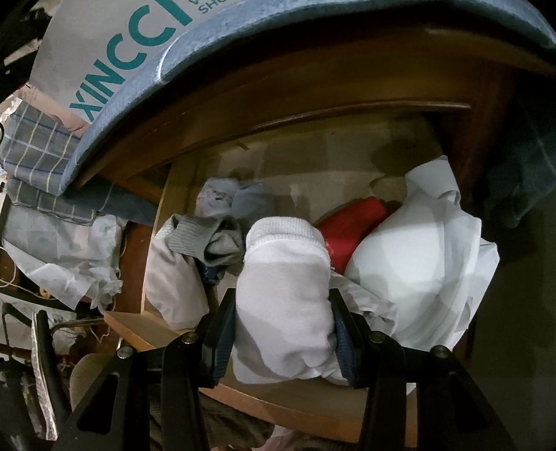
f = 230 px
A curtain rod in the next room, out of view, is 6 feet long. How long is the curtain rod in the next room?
6 feet.
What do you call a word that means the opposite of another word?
It is called an antonym.
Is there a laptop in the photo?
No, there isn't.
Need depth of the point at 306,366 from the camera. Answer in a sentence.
In this image, the depth of the point at 306,366 is roughly 9.4 centimetres.
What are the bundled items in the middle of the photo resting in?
They are in an open, wooden-looking drawer.
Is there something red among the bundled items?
Yes, there is.
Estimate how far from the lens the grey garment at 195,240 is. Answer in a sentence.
The range from the camera to the grey garment at 195,240 is 22.0 centimetres.
